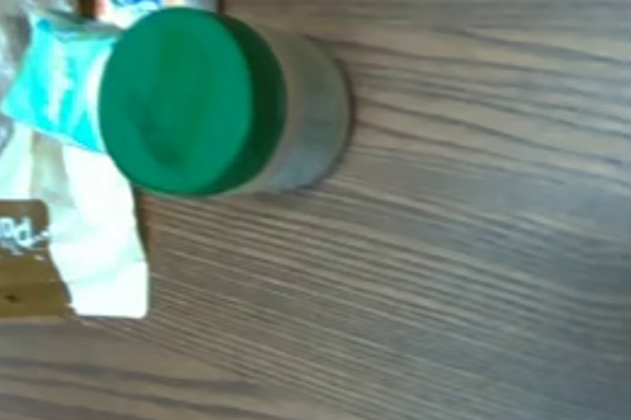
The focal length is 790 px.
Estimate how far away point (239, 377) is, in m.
0.350
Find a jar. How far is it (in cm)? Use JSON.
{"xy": [222, 91], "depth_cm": 26.2}
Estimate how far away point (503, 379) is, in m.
0.297
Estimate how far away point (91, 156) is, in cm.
37.8
